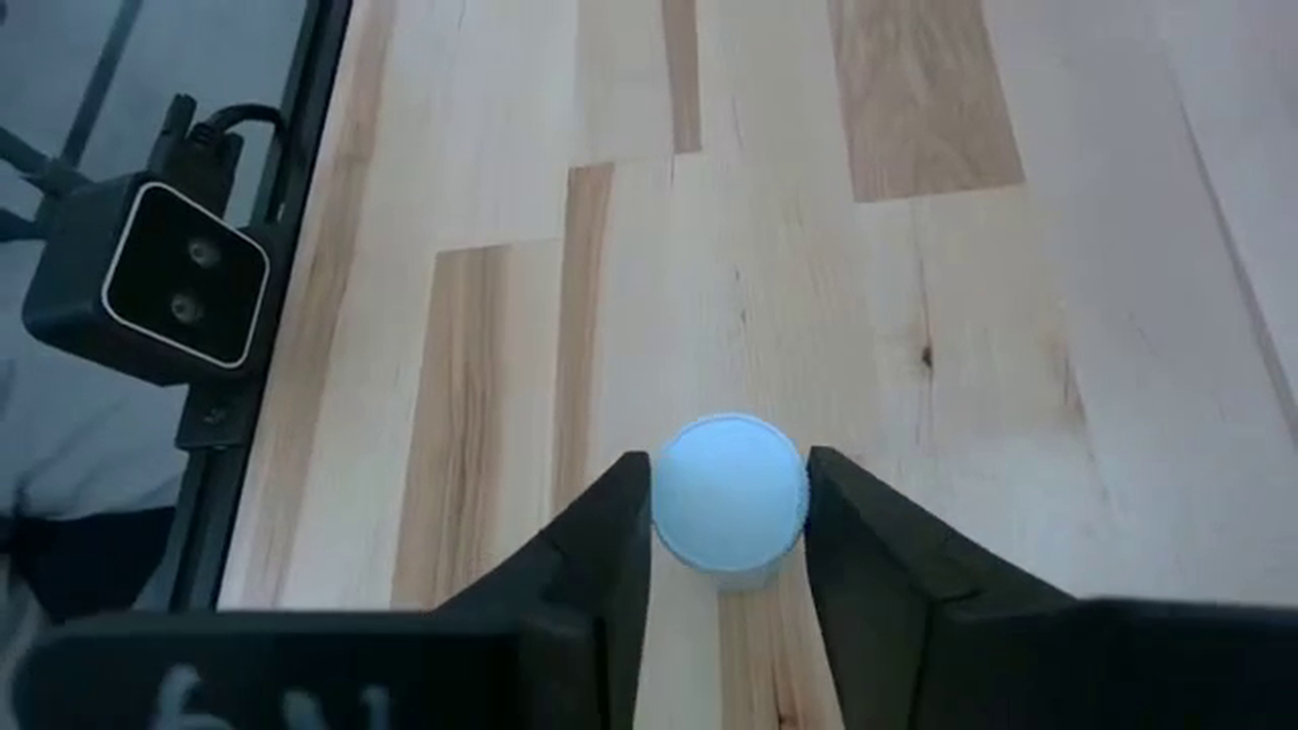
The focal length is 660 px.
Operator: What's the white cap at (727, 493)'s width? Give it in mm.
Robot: 25
